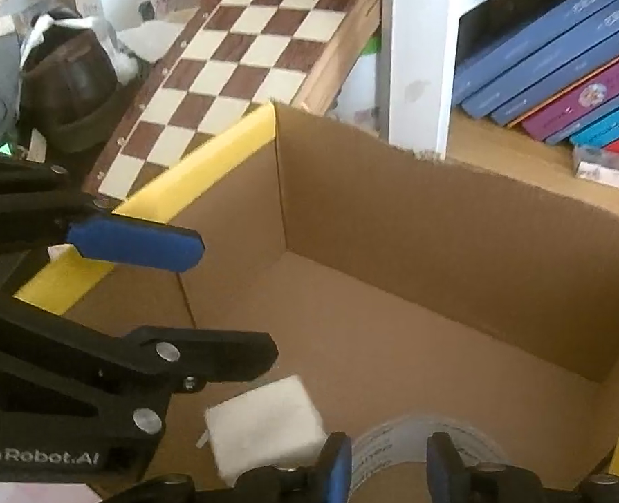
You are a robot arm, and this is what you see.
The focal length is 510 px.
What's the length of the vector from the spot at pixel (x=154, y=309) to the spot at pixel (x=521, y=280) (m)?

0.197 meters

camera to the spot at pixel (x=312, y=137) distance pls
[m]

I'd estimate 0.289 meters.

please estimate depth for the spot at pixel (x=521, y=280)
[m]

Its depth is about 0.259 meters.

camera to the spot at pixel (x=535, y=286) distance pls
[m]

It's roughly 0.254 meters from the lens.

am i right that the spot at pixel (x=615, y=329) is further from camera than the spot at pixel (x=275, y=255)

No

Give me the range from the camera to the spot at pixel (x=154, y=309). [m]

0.269 meters.

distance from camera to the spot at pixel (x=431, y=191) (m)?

It's roughly 0.261 meters from the lens.

